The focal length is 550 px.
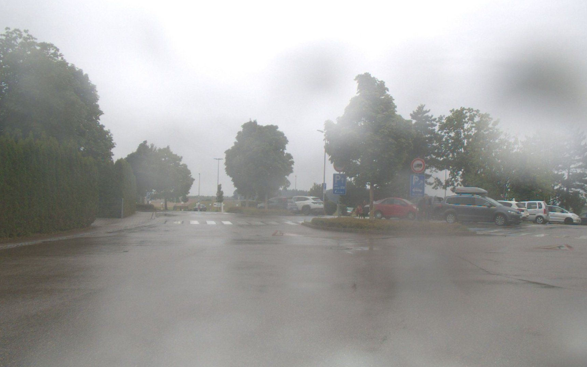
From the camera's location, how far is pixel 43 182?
18317 millimetres

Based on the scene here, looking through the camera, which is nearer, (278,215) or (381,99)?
(381,99)

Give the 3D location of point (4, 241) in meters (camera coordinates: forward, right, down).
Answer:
(15.99, -8.38, 1.62)

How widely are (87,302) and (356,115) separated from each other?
17926mm

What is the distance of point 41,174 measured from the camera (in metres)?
18.2

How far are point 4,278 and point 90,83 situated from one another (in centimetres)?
3022

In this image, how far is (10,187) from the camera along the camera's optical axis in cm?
1647

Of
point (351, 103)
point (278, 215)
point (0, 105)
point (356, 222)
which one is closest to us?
point (356, 222)

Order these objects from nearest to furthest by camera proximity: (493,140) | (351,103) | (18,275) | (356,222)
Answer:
1. (18,275)
2. (356,222)
3. (351,103)
4. (493,140)

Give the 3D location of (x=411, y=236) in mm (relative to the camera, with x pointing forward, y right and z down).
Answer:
(22130, 4743, 2006)

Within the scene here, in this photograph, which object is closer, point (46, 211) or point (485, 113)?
point (46, 211)

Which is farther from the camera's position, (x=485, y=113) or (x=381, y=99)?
(x=485, y=113)

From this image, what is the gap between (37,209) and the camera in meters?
17.9

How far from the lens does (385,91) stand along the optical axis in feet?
81.2

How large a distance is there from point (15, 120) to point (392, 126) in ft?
58.1

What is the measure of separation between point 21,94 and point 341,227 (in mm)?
15593

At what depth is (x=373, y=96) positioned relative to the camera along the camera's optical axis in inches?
944

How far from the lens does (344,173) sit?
81.5 feet

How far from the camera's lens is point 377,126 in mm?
23638

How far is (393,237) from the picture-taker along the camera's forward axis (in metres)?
22.1

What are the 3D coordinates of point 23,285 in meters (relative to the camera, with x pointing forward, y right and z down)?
(17.34, -8.48, 3.07)

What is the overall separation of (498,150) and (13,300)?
61.8m

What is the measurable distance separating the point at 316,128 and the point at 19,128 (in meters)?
14.2
